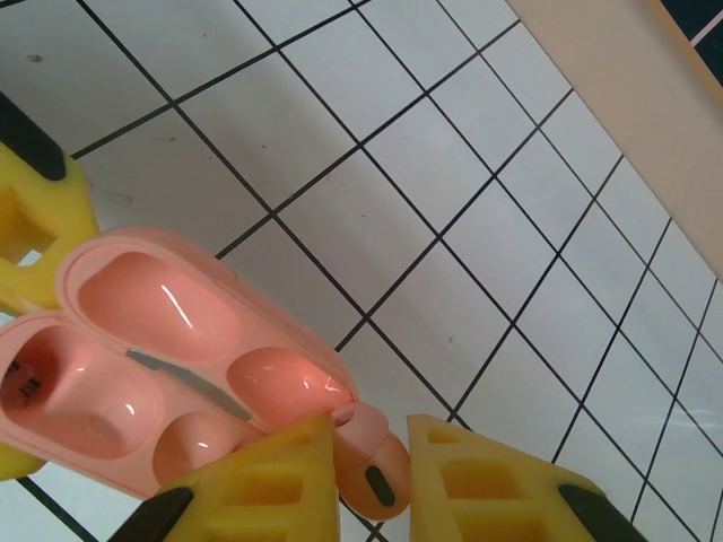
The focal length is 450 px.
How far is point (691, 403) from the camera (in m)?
0.468
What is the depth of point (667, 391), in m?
0.456
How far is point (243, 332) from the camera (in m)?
0.076
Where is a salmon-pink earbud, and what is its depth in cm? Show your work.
Location: (377, 474)
Endpoints: (368, 404), (376, 519)
Size in pixels = sqrt((376 - 368)^2 + (519 - 404)^2) = 115 px
True size: about 2.1 cm
Depth = focal length * true size / size in pixels = 450 * 2.1 / 115 = 8.2 cm
